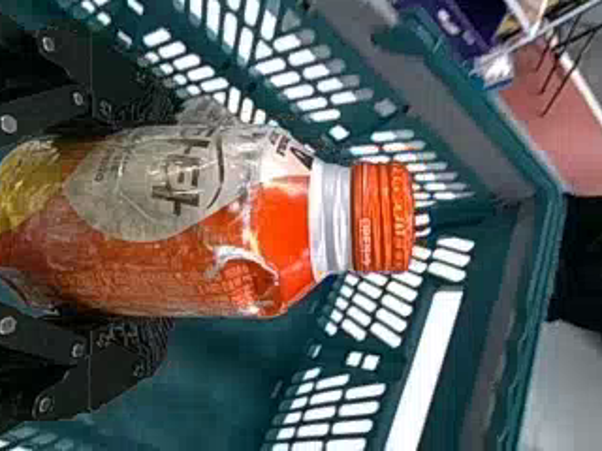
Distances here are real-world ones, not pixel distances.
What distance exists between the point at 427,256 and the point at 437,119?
132 mm

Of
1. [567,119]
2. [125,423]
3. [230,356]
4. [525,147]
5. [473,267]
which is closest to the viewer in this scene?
[525,147]

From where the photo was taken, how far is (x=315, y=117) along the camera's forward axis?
32.1 centimetres

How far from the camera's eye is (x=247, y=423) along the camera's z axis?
394mm

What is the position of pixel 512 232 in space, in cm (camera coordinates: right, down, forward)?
(15.1, 0.5, 28.2)

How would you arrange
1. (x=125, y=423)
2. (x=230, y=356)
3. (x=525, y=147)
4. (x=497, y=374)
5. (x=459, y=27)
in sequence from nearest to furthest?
1. (x=497, y=374)
2. (x=525, y=147)
3. (x=125, y=423)
4. (x=230, y=356)
5. (x=459, y=27)

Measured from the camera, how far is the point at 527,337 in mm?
235

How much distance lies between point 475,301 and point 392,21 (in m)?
0.19

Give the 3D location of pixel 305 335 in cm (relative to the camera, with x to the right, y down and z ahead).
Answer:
(0.6, 11.7, 43.6)

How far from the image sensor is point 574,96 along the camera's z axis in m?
2.50

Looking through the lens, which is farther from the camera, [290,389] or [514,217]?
[290,389]

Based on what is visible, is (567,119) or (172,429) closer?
(172,429)

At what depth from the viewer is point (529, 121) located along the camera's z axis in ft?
8.28

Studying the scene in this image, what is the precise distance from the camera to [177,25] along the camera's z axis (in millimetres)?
298

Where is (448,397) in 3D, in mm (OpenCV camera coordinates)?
(92, 107, 248)

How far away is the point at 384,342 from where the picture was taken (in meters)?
0.33

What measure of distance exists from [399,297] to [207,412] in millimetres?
204

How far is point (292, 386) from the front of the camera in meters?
0.41

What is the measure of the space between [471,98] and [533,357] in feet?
0.53

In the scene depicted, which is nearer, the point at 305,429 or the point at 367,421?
the point at 367,421

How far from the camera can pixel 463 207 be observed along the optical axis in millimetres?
329

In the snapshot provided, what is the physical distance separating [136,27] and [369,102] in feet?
0.63

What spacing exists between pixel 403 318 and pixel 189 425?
0.21 m
